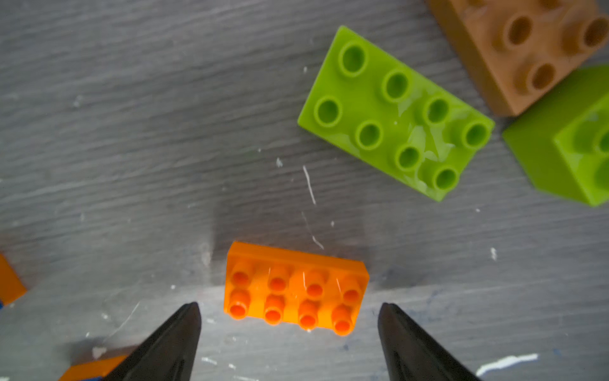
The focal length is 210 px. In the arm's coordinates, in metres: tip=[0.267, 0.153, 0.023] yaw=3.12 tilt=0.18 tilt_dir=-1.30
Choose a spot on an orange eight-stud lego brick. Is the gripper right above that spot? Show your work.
Orange eight-stud lego brick: at (288, 286)
Going straight down, the gripper lands at: (298, 313)
Error right in the picture ≈ -0.004 m
Error up in the picture ≈ 0.013 m
Picture right, in the arm's axes = (cos(yaw), sin(yaw)) = (cos(3.12), sin(3.12)) = (-1.000, 0.022)
Picture up, in the arm's axes = (-sin(yaw), cos(yaw)) = (-0.022, -1.000)
Move = error right × picture right + error up × picture up = -0.004 × (-1.000, 0.022) + 0.013 × (-0.022, -1.000) = (0.004, -0.013) m
New position = tip + move = (0.267, 0.153) + (0.004, -0.013) = (0.271, 0.140) m
Distance to move = √(0.004² + (-0.013)²) = 0.014 m
Lined up (within 0.02 m)? 0.014 < 0.02, so yes
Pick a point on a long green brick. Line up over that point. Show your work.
Long green brick: at (375, 107)
Going straight down, the gripper lands at: (298, 313)
Error right in the picture ≈ 0.025 m
Error up in the picture ≈ 0.081 m
Picture right, in the arm's axes = (cos(yaw), sin(yaw)) = (cos(3.12), sin(3.12)) = (-1.000, 0.022)
Picture up, in the arm's axes = (-sin(yaw), cos(yaw)) = (-0.022, -1.000)
Move = error right × picture right + error up × picture up = 0.025 × (-1.000, 0.022) + 0.081 × (-0.022, -1.000) = (-0.027, -0.080) m
New position = tip + move = (0.267, 0.153) + (-0.027, -0.080) = (0.240, 0.073) m
Distance to move = √((-0.027)² + (-0.080)²) = 0.084 m
Lined up already (within 0.02 m)? 0.084 ≥ 0.02, so no
